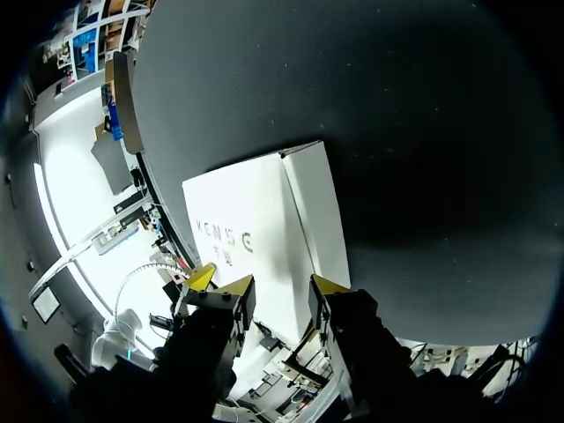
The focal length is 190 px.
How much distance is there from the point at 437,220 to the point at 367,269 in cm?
7.5

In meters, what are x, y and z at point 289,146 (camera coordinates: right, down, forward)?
(0.004, -0.050, 0.136)

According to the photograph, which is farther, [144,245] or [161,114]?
[144,245]

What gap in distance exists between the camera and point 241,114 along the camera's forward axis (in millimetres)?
150

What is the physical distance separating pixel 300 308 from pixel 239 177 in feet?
0.355

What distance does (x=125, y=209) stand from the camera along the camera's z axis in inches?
36.51

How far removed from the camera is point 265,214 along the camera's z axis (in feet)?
0.381

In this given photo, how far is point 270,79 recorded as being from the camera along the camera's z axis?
11.4 cm

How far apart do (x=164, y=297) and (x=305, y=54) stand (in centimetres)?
367.1

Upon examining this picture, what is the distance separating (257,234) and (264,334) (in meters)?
5.663

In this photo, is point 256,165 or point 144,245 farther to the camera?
point 144,245

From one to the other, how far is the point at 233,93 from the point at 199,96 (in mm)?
72

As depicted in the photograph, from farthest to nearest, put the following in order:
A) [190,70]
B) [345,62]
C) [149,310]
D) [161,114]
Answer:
[149,310] > [161,114] > [190,70] > [345,62]

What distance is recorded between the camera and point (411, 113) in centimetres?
7.1

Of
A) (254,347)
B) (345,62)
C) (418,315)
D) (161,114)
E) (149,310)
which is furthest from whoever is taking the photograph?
(254,347)

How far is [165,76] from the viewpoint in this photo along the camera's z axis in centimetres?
20.9

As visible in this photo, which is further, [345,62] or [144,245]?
[144,245]

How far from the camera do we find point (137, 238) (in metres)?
2.418

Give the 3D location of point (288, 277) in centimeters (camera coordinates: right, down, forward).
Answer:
(0.3, 4.4, 12.1)

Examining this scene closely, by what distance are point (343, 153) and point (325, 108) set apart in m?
0.031

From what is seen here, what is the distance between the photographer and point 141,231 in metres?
2.453

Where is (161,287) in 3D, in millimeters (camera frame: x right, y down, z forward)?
(-2187, 1349, 2588)

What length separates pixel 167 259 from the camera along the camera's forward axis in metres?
2.612
